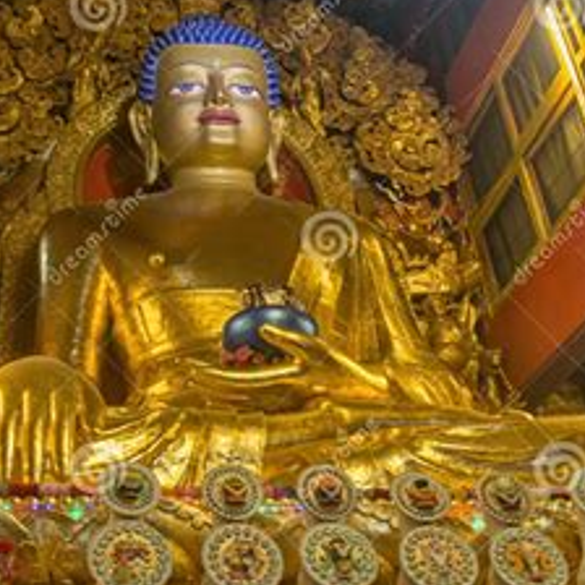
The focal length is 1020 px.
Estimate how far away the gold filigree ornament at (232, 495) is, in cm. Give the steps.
Edges: (201, 492), (262, 492)
Real size ≈ 12.8 cm
Size in pixels = 262 − 201 = 61 px
Distance from the camera = focal length × real size / size in pixels = 1020 × 12.8 / 61 = 214.0 cm
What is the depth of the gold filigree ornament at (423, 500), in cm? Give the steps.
Edges: (390, 496), (450, 496)
Real size ≈ 12.8 cm
Size in pixels = 450 − 390 = 60 px
Distance from the camera = focal length × real size / size in pixels = 1020 × 12.8 / 60 = 217.6 cm
